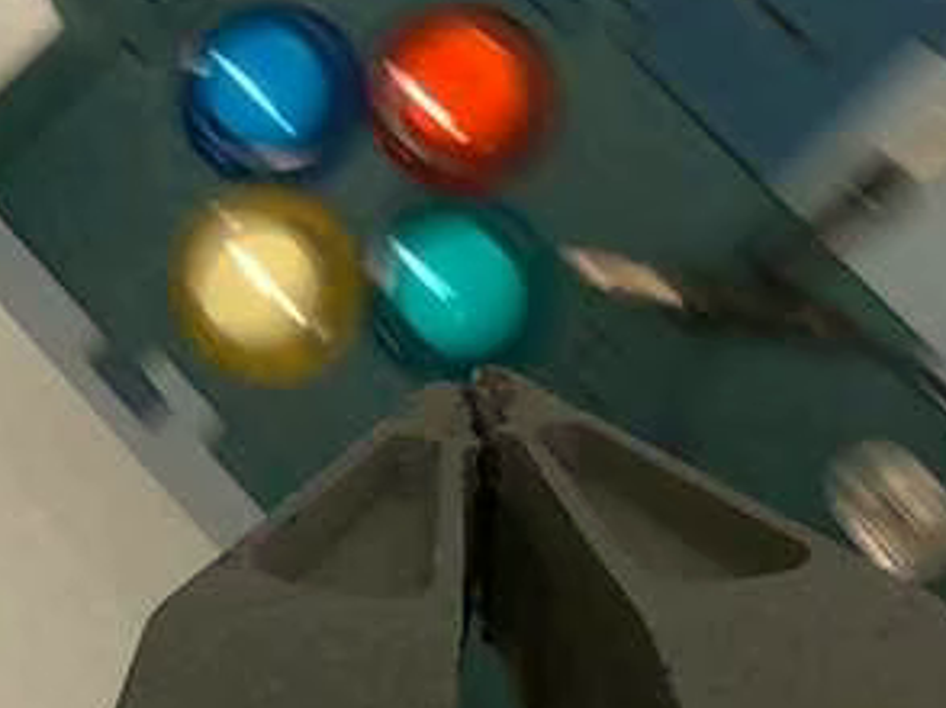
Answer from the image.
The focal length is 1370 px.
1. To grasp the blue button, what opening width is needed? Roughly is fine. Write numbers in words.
Three centimetres
